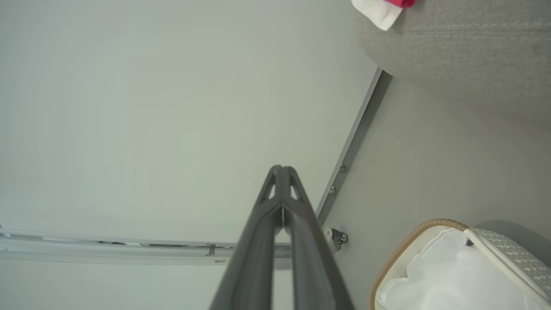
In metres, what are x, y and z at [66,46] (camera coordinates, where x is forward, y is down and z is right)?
(0.495, -0.269, -0.518)

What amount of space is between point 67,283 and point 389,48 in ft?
3.272

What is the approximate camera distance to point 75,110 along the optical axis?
56.6 centimetres

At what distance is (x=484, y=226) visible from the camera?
0.389m

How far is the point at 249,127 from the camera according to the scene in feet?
2.225

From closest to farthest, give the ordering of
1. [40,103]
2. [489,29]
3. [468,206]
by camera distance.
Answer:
[489,29] < [468,206] < [40,103]

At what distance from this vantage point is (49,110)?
553mm

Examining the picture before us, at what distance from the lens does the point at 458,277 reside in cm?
37.5

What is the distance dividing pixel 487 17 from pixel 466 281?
1.437 feet

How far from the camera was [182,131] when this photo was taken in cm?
64.9

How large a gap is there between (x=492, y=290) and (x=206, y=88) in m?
0.743

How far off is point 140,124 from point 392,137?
76.0 centimetres

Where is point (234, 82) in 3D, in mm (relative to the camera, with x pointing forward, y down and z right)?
(606, -207, -115)

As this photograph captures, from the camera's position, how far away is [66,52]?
1.642 feet

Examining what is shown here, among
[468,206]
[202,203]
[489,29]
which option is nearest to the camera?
[489,29]

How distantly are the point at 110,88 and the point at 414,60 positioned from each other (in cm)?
68.8

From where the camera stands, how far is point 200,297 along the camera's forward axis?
66.8cm

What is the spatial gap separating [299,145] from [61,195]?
0.822 meters

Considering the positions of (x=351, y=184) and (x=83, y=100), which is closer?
(x=83, y=100)

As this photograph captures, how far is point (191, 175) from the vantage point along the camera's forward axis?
72.5cm

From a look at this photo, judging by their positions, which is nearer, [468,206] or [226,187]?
[468,206]

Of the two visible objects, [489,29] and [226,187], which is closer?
[489,29]

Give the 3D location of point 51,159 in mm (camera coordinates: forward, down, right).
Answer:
(618, 15, -685)
